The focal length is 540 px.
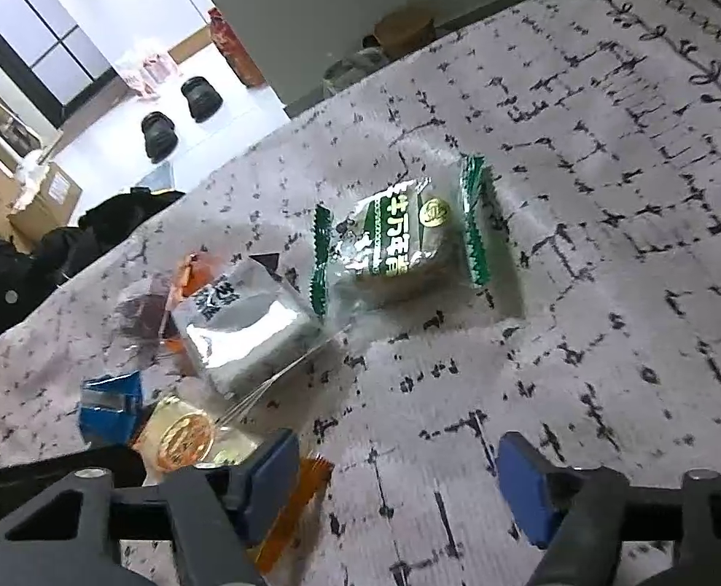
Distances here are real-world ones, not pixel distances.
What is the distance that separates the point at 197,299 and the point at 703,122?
23.3cm

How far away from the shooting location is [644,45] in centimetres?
22.4

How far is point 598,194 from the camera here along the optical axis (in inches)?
7.71

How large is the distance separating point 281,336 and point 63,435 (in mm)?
192

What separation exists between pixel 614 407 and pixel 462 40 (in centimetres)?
25.3

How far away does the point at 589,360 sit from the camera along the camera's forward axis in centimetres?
15.8

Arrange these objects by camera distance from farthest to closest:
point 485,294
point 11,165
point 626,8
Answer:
point 11,165 > point 626,8 > point 485,294

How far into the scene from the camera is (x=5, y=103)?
2.492 meters

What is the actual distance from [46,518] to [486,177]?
0.647 feet

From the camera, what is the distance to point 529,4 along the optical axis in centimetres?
29.7

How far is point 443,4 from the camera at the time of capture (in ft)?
3.719

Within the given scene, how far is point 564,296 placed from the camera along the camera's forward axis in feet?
0.570

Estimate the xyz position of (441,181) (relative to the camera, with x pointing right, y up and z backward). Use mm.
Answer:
(35, 48, -231)

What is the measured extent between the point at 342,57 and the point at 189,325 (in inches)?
44.27

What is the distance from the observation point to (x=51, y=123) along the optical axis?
2.686 metres

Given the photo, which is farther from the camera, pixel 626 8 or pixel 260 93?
pixel 260 93

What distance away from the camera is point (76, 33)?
240.1cm

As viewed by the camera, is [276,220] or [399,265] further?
[276,220]

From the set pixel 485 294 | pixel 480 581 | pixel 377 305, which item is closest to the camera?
pixel 480 581

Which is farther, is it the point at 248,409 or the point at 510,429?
the point at 248,409

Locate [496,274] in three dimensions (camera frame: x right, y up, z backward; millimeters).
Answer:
(51, 7, -200)

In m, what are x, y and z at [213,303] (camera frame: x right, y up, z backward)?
(-0.064, -0.004, -0.232)

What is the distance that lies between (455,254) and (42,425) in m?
0.300
